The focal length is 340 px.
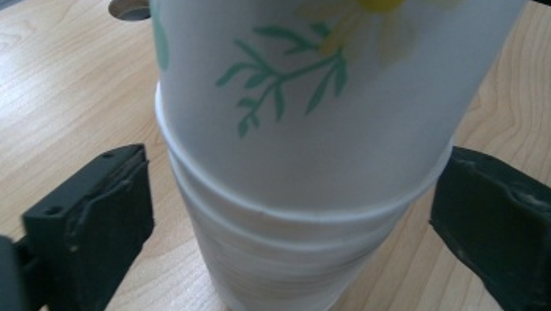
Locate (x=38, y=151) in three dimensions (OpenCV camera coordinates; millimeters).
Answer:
(-146, -2, 205)

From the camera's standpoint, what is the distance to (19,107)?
225mm

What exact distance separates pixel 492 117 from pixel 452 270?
0.432 ft

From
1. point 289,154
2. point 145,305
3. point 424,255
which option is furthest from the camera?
point 424,255

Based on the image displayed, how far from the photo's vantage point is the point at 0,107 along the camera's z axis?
0.22m

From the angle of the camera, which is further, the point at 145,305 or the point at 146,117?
the point at 146,117

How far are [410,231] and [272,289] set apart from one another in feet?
0.39

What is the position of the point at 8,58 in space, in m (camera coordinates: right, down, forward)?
(-0.200, -0.073, 0.252)

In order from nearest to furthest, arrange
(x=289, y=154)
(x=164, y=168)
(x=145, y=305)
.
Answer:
(x=289, y=154) < (x=145, y=305) < (x=164, y=168)

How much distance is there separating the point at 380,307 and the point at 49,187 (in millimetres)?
191

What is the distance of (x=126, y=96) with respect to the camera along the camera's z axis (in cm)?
23.8

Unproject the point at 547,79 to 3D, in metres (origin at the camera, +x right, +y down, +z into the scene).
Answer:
(0.220, -0.062, 0.279)

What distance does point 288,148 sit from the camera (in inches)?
2.06

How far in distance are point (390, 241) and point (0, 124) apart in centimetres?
25.1

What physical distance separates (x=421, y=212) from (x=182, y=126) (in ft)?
0.57

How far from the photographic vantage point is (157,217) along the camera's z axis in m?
0.18

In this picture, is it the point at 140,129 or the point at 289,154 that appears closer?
the point at 289,154

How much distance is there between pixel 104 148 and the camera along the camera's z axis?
0.688 ft

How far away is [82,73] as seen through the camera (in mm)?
249

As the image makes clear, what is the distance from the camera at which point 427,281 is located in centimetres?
17.2

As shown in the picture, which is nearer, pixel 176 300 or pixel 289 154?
pixel 289 154

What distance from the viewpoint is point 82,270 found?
6.6 centimetres
